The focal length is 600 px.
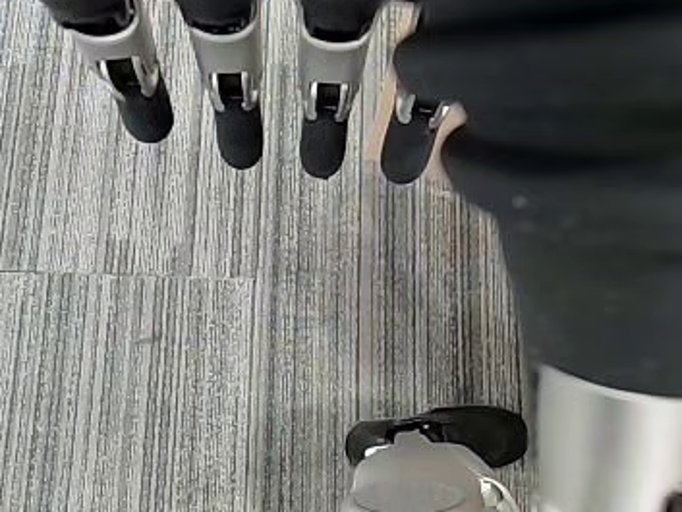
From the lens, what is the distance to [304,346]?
63.3cm

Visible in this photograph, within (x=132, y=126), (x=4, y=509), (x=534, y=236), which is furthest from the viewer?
(x=4, y=509)

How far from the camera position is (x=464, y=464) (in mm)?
372

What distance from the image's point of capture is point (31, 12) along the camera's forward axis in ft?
2.349

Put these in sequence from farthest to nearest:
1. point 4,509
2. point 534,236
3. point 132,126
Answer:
point 4,509 → point 132,126 → point 534,236

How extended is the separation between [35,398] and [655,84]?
0.661 meters

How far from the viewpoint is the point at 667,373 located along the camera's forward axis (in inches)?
2.54

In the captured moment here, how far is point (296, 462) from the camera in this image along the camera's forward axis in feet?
1.966

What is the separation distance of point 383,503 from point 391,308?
1.100 feet

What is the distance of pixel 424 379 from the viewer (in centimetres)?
63.5

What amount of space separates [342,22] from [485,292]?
0.559 m

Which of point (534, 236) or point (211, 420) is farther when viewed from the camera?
point (211, 420)

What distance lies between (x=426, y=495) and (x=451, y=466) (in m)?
0.040

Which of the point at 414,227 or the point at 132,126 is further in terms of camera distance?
the point at 414,227

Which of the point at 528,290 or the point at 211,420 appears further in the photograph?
the point at 211,420

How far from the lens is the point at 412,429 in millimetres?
600

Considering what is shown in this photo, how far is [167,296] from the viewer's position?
2.083 ft

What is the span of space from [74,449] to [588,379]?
2.043 ft

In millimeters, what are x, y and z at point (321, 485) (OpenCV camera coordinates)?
(-19, 233, 595)

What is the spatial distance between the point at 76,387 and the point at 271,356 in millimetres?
207

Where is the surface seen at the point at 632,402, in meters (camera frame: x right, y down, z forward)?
(0.031, 0.016, 0.067)

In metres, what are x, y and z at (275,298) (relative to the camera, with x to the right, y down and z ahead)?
(-0.071, 0.046, 0.644)

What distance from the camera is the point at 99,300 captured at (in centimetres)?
62.8
